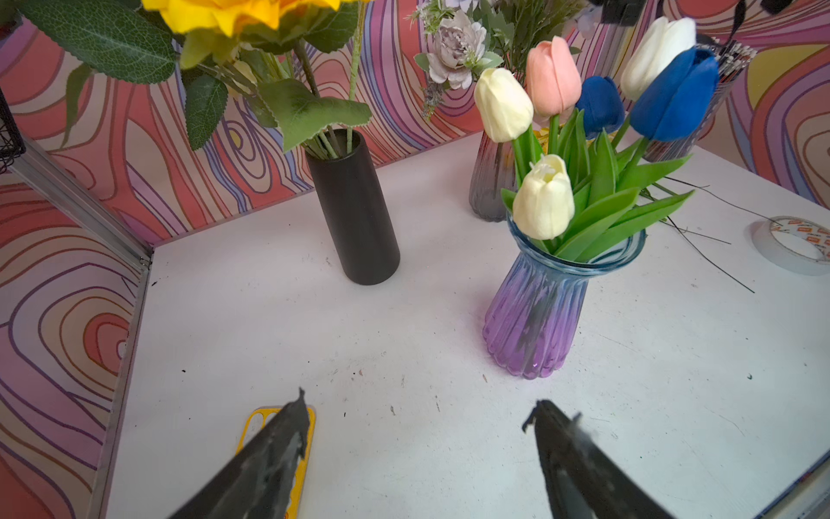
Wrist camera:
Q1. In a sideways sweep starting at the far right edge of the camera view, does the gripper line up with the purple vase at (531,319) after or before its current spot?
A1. before

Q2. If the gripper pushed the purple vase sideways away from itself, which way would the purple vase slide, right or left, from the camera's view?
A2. right

